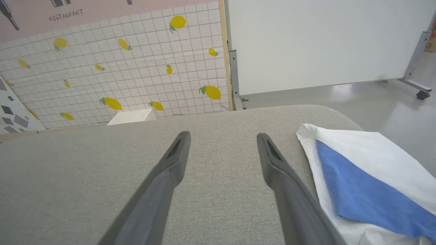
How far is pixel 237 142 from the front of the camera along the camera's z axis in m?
0.339

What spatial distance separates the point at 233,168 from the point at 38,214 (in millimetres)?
326

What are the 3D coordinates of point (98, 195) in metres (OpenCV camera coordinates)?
(-0.200, 0.121, 0.272)

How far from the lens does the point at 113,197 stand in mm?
266

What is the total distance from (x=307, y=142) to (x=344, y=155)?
6.4 cm

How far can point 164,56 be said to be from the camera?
2.685ft

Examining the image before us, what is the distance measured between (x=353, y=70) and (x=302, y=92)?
316mm

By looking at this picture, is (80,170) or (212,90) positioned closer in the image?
(80,170)

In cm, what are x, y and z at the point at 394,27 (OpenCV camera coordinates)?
(97.9, -53.1, 87.5)

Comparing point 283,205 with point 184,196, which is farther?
point 184,196

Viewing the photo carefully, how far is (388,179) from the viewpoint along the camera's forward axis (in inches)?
10.10

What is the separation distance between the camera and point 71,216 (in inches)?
9.67

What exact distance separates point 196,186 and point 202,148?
0.086 metres

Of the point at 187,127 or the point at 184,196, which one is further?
the point at 187,127

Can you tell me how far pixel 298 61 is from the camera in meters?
0.988

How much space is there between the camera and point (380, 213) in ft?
0.672

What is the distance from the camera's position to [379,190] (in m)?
0.231
